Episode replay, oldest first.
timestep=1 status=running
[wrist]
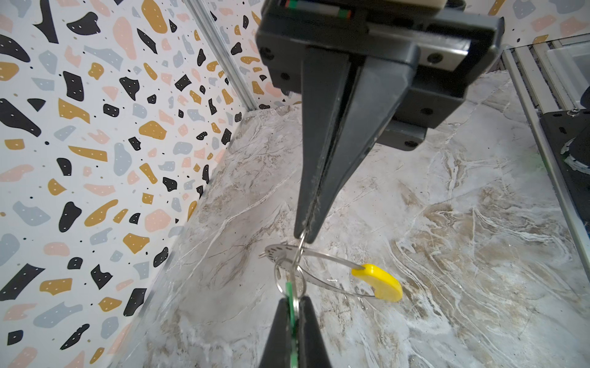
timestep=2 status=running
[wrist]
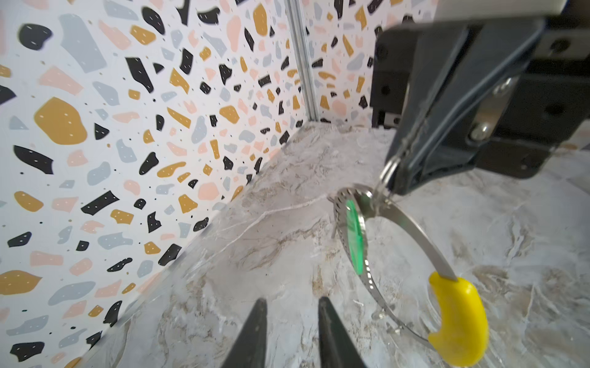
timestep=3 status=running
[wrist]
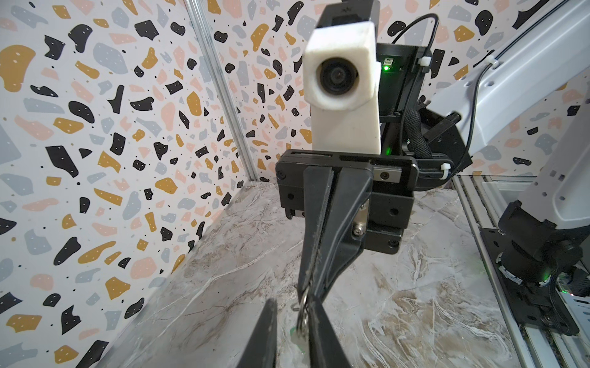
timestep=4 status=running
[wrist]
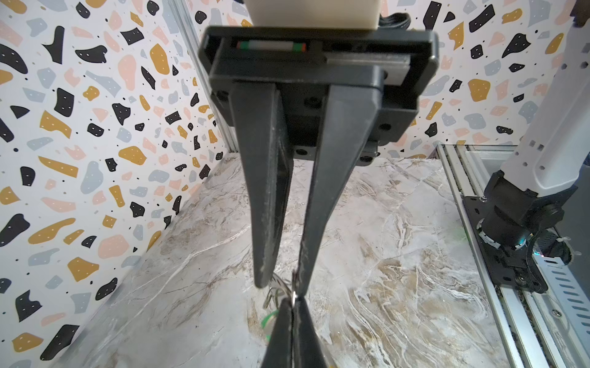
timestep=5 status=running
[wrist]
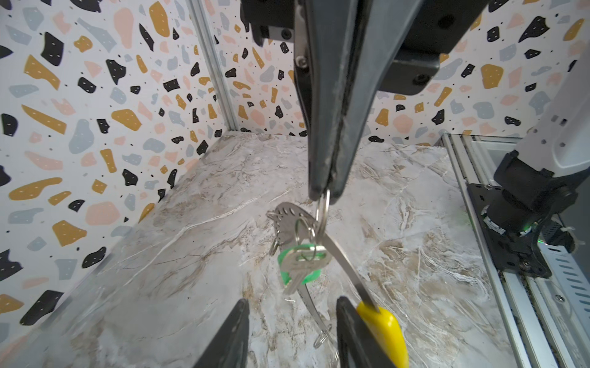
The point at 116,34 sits 17.2 in from the camera.
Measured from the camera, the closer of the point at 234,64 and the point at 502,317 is the point at 502,317.
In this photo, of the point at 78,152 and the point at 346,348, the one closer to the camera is the point at 346,348.
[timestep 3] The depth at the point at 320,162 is 5.9 in.
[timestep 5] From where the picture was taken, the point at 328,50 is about 2.3 in away.
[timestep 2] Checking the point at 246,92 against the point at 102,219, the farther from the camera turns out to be the point at 246,92.
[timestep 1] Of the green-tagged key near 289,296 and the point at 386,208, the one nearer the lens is the green-tagged key near 289,296.
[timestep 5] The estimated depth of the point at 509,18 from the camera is 17.5 in.
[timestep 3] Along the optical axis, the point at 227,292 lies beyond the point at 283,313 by 2.5 in.
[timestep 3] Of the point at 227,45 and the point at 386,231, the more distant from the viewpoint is the point at 227,45.
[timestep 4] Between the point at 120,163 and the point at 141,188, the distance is 2.9 in.
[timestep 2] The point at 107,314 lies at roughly 17.6 in from the camera.
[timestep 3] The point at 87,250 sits 16.7 in from the camera.
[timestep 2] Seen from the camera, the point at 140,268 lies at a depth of 18.9 in.
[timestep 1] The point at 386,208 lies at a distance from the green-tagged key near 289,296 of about 13.7 in.
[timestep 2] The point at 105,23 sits 13.5 in from the camera.
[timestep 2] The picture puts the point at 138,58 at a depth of 15.2 in.
